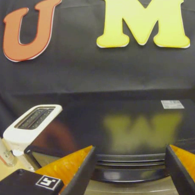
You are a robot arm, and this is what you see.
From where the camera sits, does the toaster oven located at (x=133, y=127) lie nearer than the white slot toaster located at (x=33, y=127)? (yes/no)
yes
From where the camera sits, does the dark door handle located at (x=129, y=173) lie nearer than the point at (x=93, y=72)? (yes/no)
yes
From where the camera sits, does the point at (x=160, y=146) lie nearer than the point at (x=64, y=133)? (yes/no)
yes
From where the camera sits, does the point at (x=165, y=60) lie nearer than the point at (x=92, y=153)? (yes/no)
no
